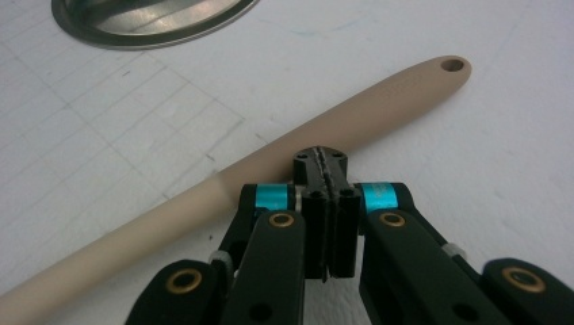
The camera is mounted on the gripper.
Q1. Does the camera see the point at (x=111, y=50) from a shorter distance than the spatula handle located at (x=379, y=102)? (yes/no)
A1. no

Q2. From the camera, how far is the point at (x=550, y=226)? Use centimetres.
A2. 10.2 cm

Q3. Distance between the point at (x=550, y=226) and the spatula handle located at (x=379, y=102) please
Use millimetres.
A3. 74 mm

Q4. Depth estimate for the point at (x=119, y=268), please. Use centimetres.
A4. 9.0 cm

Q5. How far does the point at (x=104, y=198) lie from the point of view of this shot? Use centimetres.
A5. 11.8 cm

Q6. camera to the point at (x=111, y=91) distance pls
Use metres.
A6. 0.149 m

